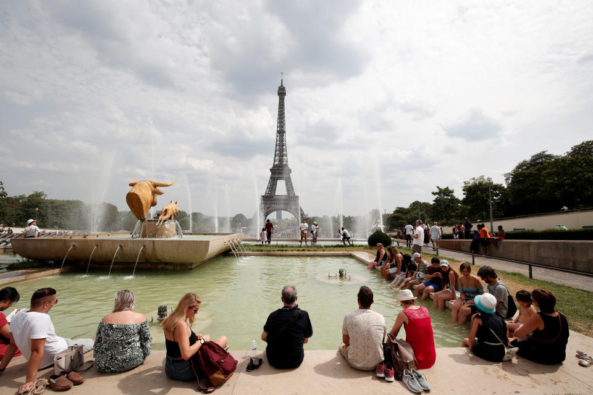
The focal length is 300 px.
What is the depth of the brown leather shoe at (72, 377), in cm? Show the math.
Edge pixels: (63, 371), (78, 385)
True span across the view ~ 20.9 cm
Span in the image = sqrt((78 - 63)**2 + (385 - 371)**2) = 21 px
Distance = focal length * true span / span in the image = 300 * 20.9 / 21 = 298.6 cm
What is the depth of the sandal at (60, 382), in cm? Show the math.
Edge pixels: (47, 384), (72, 383)
True span across the view ~ 25.2 cm
Span in the image = sqrt((72 - 47)**2 + (384 - 383)**2) = 25 px
Distance = focal length * true span / span in the image = 300 * 25.2 / 25 = 302.4 cm
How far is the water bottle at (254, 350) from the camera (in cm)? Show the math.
Edge pixels: (252, 340), (256, 364)
True span across the view ~ 31.6 cm
Span in the image = sqrt((256 - 252)**2 + (364 - 340)**2) = 24 px
Distance = focal length * true span / span in the image = 300 * 31.6 / 24 = 395.0 cm
